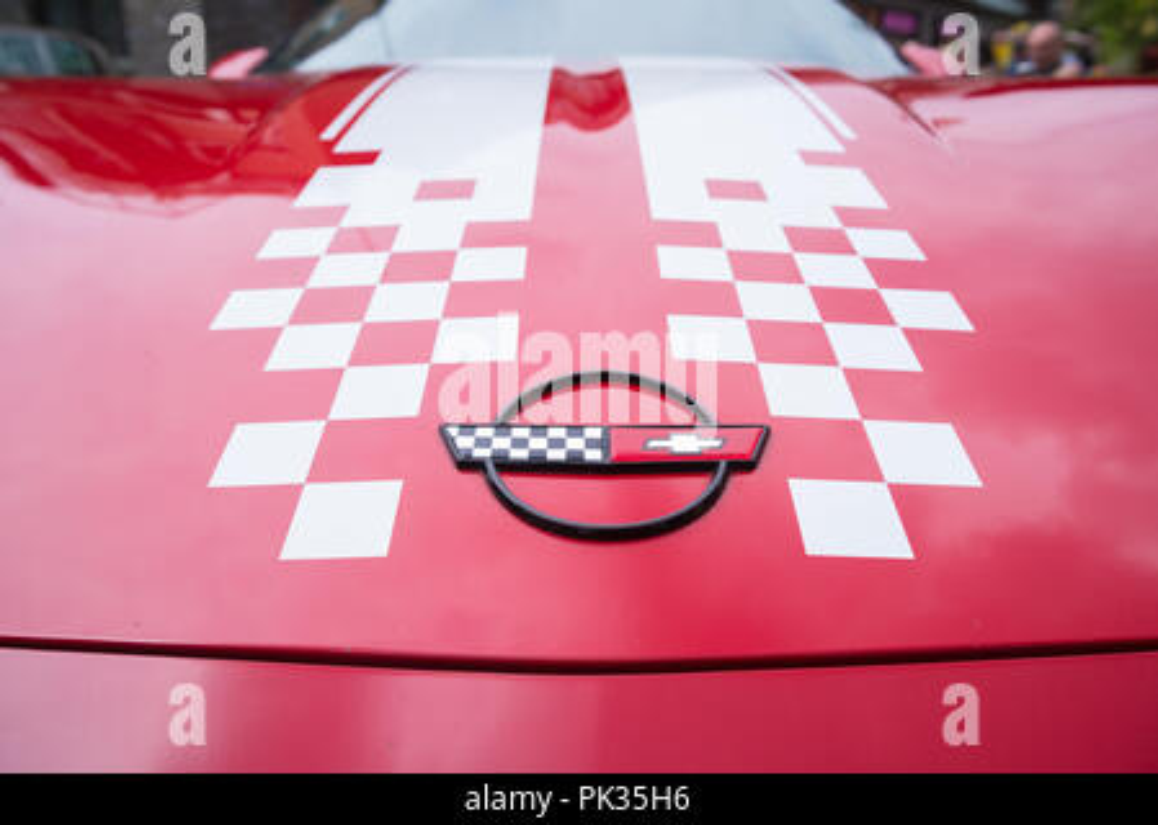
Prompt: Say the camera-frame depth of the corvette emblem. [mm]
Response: 490 mm

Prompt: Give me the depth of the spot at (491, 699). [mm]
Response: 424 mm

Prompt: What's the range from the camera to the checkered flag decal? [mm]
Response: 491 mm

